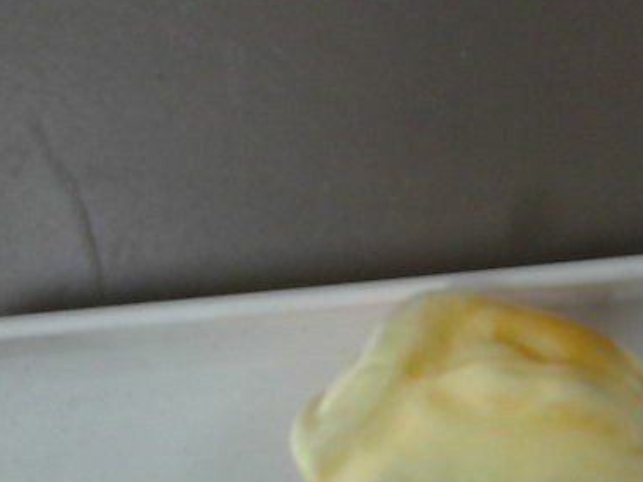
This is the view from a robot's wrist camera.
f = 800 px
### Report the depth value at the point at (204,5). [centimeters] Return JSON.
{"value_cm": 14.2}

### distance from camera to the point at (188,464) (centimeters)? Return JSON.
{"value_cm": 15.4}

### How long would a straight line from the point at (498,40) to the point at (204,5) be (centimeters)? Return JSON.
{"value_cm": 5.1}

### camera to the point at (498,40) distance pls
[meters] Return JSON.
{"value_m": 0.137}

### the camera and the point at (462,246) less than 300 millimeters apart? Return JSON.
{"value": true}

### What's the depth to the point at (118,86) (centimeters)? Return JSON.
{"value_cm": 14.7}

